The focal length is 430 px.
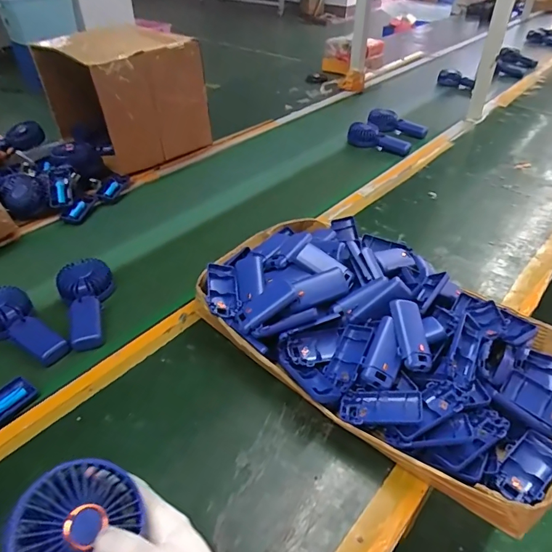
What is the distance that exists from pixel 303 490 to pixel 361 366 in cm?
15.8

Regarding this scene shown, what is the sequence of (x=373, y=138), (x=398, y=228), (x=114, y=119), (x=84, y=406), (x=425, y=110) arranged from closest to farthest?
(x=84, y=406)
(x=398, y=228)
(x=114, y=119)
(x=373, y=138)
(x=425, y=110)

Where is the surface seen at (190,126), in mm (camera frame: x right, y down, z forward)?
(-222, -389, 1115)

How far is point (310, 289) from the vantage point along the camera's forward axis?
611 mm

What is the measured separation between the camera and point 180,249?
2.623 feet

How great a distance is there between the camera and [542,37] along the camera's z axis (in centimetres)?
212.0

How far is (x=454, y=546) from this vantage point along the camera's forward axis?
3.462ft

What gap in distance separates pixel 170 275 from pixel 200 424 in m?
0.285

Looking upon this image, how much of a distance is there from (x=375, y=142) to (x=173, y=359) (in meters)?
0.858

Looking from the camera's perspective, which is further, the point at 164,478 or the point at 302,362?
the point at 302,362

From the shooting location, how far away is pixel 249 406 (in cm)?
56.2

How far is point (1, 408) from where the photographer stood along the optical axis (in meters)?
0.540

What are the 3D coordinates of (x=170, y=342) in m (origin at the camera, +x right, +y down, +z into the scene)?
(-0.157, 0.100, 0.639)

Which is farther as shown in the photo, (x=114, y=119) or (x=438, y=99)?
(x=438, y=99)

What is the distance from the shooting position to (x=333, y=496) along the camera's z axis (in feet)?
1.578

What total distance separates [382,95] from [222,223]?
1029 mm

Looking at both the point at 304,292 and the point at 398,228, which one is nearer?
the point at 304,292

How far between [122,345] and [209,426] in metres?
0.187

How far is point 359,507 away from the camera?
473mm

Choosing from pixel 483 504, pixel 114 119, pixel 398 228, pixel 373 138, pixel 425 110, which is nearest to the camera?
pixel 483 504

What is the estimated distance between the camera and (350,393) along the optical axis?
0.539 meters

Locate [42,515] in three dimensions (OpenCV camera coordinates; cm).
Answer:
(-15.4, 15.8, 28.3)

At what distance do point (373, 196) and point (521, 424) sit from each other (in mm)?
586
